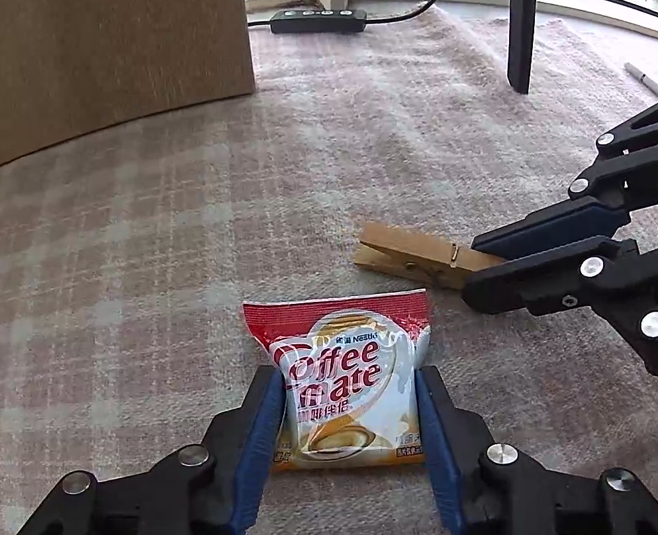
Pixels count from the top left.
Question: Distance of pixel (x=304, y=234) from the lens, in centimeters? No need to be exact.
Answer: 16 cm.

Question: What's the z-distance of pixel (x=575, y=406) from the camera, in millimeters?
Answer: 118 mm.

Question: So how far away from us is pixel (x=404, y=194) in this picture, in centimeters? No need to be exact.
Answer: 17 cm.

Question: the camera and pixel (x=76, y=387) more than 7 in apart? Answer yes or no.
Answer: No.

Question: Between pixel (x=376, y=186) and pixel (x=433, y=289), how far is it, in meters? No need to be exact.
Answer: 0.05 m.

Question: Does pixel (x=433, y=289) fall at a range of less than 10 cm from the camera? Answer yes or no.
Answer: No.

